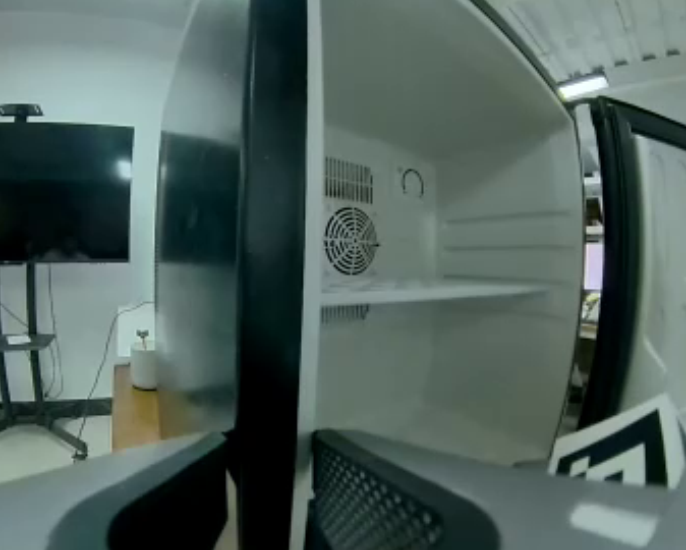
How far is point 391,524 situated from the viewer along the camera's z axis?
71mm

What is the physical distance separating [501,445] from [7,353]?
2.25 metres

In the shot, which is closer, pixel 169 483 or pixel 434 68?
pixel 169 483

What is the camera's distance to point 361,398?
0.41 metres

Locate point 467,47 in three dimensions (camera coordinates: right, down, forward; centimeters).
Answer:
(10.6, -17.6, 21.4)

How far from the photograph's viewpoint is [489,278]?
1.373ft

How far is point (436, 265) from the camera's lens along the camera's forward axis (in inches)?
18.97

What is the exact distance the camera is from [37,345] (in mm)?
976

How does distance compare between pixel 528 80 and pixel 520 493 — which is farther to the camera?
pixel 528 80

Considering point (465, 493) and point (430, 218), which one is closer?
point (465, 493)

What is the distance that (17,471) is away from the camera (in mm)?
793

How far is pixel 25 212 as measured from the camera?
3.123ft

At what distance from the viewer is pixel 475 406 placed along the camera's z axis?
1.386 feet

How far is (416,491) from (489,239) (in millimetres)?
406

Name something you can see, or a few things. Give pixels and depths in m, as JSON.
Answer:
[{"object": "fridge", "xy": [463, 216], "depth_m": 0.447}]

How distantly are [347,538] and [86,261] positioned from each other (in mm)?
1623

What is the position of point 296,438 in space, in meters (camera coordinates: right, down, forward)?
(-0.015, 0.061, 0.106)

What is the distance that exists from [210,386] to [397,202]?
0.38m
